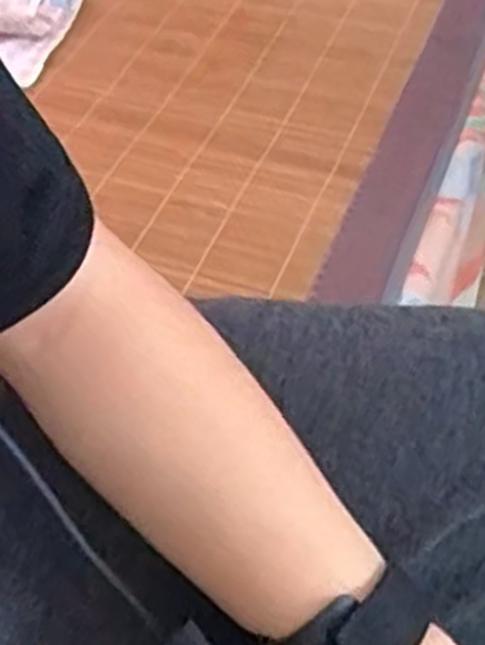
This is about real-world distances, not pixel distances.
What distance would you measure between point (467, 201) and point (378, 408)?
34.7 centimetres

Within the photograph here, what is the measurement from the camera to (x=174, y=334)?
1.160 ft

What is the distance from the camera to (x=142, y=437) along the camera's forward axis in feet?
1.142

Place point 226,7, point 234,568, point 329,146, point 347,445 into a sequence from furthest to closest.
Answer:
point 226,7, point 329,146, point 347,445, point 234,568

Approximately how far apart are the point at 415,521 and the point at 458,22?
1.847ft

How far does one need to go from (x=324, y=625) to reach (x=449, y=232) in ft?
1.322

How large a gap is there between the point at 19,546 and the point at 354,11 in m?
0.607

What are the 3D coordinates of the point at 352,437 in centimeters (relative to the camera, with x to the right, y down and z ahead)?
(4.5, 4.7, 38.8)

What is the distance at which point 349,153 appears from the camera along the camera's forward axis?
2.346 feet

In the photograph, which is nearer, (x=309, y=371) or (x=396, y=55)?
(x=309, y=371)

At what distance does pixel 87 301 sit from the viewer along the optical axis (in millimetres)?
346

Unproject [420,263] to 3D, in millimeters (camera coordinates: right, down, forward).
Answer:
(123, -41, 640)

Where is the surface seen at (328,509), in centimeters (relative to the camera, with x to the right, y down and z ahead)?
(3.2, 6.9, 35.3)

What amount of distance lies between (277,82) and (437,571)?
48.8cm

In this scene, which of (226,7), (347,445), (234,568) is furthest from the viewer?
(226,7)

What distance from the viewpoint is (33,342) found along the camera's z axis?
0.347 m

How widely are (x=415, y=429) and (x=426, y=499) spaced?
0.093ft

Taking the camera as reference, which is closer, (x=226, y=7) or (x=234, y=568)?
(x=234, y=568)

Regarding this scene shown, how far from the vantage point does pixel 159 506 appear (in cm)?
35.5

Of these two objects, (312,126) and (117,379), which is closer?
(117,379)

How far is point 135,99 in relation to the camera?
777 millimetres

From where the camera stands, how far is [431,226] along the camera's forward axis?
0.662 m

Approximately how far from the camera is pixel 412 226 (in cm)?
65.2
